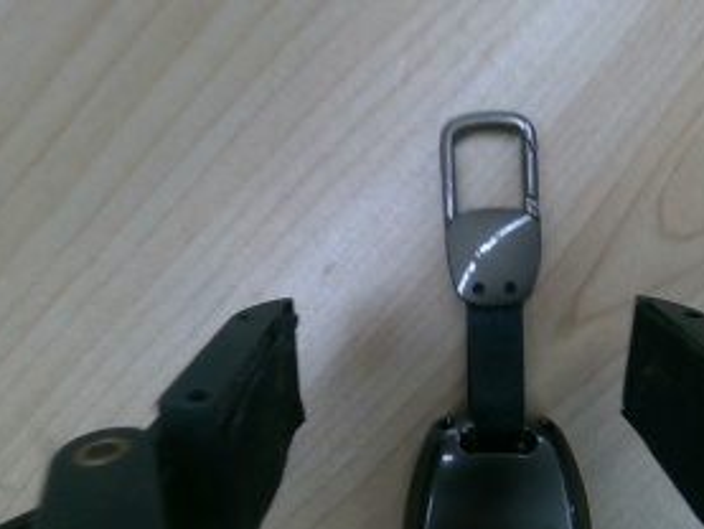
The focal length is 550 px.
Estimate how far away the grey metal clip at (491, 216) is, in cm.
12.6
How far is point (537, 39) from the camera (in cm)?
12.4
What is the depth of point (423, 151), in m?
0.128
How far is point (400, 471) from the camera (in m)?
0.133
